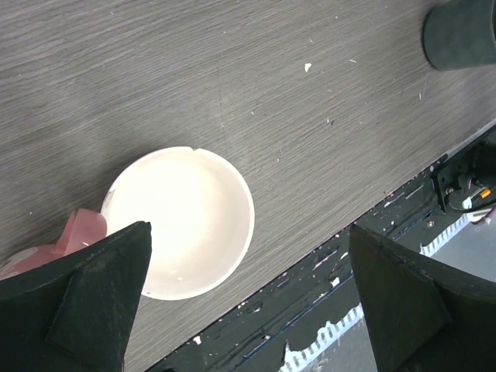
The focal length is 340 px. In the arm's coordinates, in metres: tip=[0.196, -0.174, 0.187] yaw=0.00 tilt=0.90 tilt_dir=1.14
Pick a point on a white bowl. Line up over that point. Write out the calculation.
White bowl: pixel (180, 190)
Spot straight below the gripper: (166, 195)
Error right in the image ≈ 0.012 m
Error up in the image ≈ 0.004 m
Image right, in the arm's axes = (cos(yaw), sin(yaw)) = (cos(0.00), sin(0.00)) = (1.000, 0.000)
Image up, in the arm's axes = (-sin(yaw), cos(yaw)) = (0.000, 1.000)
Move = error right × image right + error up × image up = 0.012 × (1.000, 0.000) + 0.004 × (0.000, 1.000) = (0.012, 0.004) m
Goal = tip + move = (0.196, -0.174) + (0.012, 0.004) = (0.208, -0.170) m
Length of the move = √(0.012² + 0.004²) = 0.013 m
Lined up before moving (within 0.02 m)? 0.013 < 0.02, so yes
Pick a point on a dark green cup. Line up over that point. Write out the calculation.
Dark green cup: pixel (480, 31)
Spot straight below the gripper: (166, 195)
Error right in the image ≈ 0.327 m
Error up in the image ≈ 0.170 m
Image right, in the arm's axes = (cos(yaw), sin(yaw)) = (cos(0.00), sin(0.00)) = (1.000, 0.000)
Image up, in the arm's axes = (-sin(yaw), cos(yaw)) = (0.000, 1.000)
Move = error right × image right + error up × image up = 0.327 × (1.000, 0.000) + 0.170 × (0.000, 1.000) = (0.327, 0.170) m
Goal = tip + move = (0.196, -0.174) + (0.327, 0.170) = (0.523, -0.004) m
Length of the move = √(0.327² + 0.170²) = 0.369 m
Lined up before moving (within 0.02 m)? 0.369 ≥ 0.02, so no
